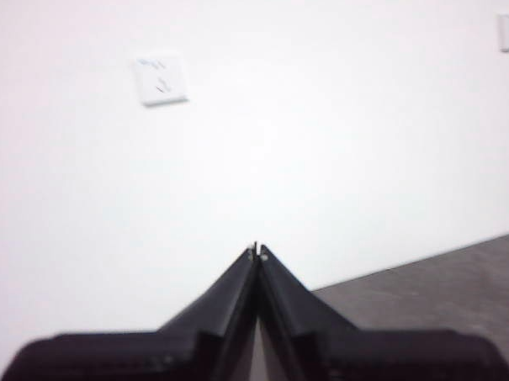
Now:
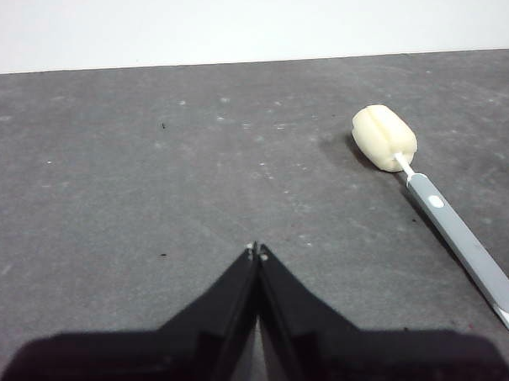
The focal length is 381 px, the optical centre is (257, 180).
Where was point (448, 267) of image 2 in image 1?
out of view
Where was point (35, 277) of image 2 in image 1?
out of view
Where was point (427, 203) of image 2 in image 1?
out of view
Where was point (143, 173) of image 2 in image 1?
out of view
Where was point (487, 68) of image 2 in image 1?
[458, 279]
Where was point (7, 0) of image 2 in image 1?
[40, 308]
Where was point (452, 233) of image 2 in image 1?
out of view
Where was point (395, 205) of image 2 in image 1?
out of view
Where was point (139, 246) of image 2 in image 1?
out of view
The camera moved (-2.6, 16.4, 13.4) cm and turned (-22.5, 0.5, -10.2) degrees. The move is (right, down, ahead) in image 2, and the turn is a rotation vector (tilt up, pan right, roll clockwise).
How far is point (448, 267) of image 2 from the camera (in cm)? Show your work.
Match in image 1: out of view, so can't triangulate
Depth by eye: about 29.3 cm
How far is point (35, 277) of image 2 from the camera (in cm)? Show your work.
Match in image 1: out of view, so can't triangulate
Depth by eye: about 28.1 cm
